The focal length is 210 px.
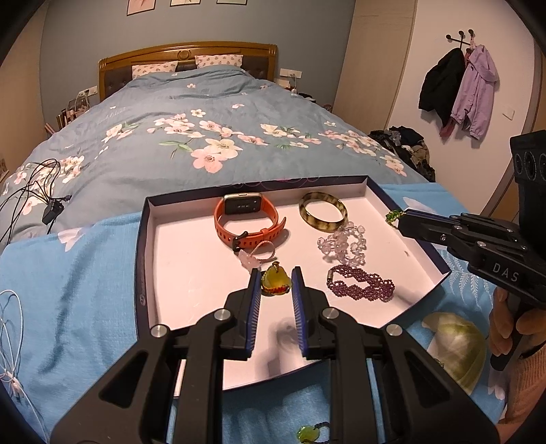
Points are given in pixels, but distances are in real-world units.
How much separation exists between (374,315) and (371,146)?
0.79 meters

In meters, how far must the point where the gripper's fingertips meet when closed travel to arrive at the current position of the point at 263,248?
0.07

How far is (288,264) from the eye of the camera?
0.19 metres

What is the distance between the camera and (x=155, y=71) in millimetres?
1236

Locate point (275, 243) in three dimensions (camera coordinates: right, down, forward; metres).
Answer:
(0.000, 0.023, 0.211)

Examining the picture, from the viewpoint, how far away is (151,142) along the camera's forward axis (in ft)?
1.35

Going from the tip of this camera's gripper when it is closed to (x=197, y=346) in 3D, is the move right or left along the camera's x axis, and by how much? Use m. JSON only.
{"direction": "left", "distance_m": 0.026}

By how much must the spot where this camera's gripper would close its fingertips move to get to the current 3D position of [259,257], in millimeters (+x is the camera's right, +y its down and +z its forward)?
(-14, -1, 65)

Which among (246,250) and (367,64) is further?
(367,64)

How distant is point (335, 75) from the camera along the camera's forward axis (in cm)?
201.4

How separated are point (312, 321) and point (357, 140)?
0.87 m

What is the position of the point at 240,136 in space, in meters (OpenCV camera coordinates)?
(-0.099, -0.242, 0.568)

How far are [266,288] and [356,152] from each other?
0.68 metres

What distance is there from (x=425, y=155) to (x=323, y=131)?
1.09 m

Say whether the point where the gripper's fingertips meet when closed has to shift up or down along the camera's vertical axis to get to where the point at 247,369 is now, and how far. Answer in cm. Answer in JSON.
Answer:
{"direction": "down", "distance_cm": 7.1}

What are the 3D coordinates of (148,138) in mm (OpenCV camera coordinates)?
(-316, -206, 427)

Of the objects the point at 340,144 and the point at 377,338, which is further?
the point at 340,144

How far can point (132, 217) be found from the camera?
20.4cm

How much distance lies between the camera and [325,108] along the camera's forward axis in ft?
7.59

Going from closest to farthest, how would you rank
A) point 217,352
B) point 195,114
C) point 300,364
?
point 217,352 < point 300,364 < point 195,114

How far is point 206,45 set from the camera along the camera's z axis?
1.36 meters

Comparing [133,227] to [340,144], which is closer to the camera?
[133,227]

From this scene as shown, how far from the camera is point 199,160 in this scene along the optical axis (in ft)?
1.33

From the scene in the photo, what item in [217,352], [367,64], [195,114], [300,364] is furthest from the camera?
[367,64]

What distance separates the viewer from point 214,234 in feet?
0.68

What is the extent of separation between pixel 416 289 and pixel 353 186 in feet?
0.55

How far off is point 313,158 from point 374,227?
344 millimetres
